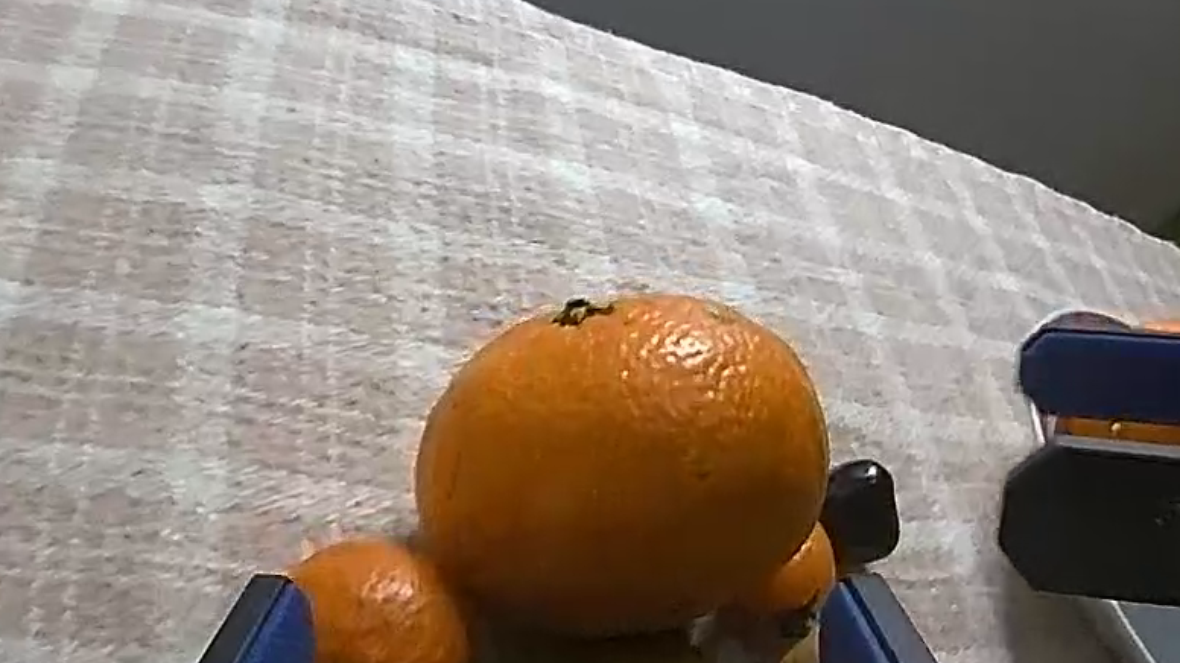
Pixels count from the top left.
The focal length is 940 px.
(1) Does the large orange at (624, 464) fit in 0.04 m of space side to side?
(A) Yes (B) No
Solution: B
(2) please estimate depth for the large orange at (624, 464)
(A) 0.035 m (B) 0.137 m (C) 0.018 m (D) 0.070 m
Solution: B
